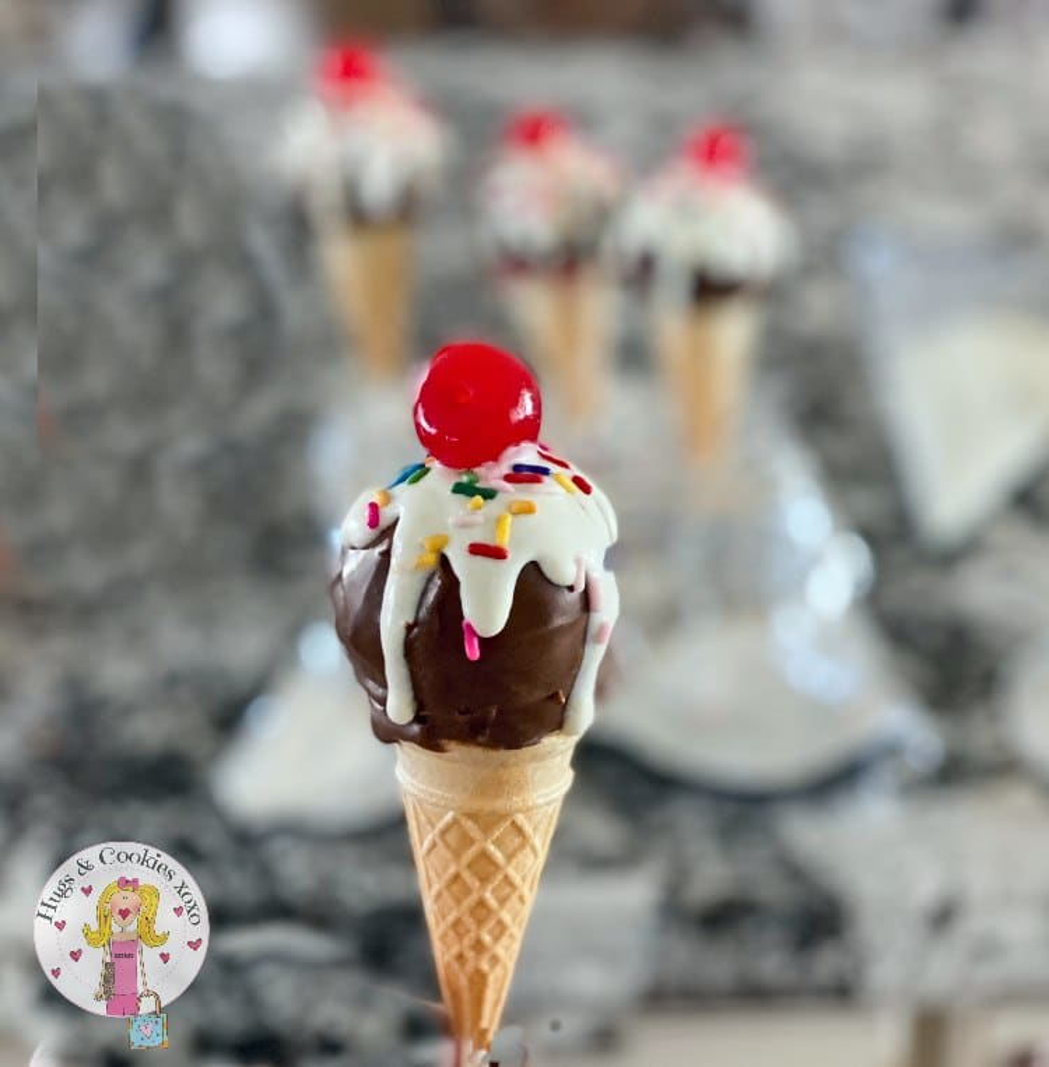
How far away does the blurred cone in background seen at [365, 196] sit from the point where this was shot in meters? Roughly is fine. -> Close to 0.67 m.
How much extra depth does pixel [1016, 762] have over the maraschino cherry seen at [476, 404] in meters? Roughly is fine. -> Just about 0.26 m.
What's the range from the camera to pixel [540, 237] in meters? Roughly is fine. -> 0.67 m.
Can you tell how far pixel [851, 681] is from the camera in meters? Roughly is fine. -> 0.61 m.
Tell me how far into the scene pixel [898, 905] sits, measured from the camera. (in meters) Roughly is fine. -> Close to 0.52 m.
